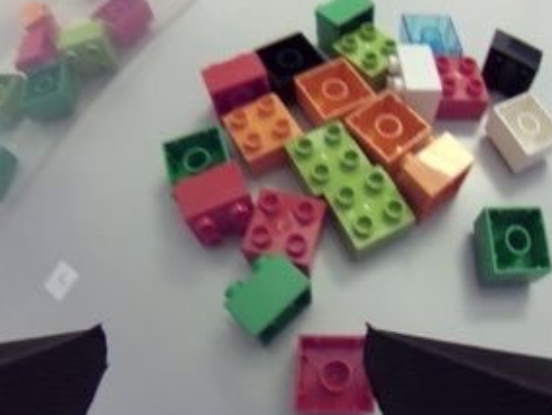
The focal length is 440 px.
What distance is the spot at (378, 76) from the camera at? [cm] Digits only.
Answer:
23.0
The spot at (324, 66): more than 30 cm from the lens or not? Write 1 for yes and 0 for no.
Answer:
0
Using depth, how far is the spot at (31, 148) from the spot at (434, 373)? [cm] Digits only.
Answer:
24.8
dist the spot at (217, 214) to the spot at (535, 194)? [cm] Digits only.
Answer:
16.8
Going by depth from the camera, is the spot at (535, 194) the nearer one relative to the spot at (434, 373)? Write 1 for yes and 0 for no.
Answer:
0
whats closer to the camera the spot at (31, 148) or the spot at (498, 235)
Answer:
spot at (498, 235)
For this image, is the spot at (217, 214) less than 10 cm away from the camera? Write 1 for yes and 0 for no.
Answer:
0
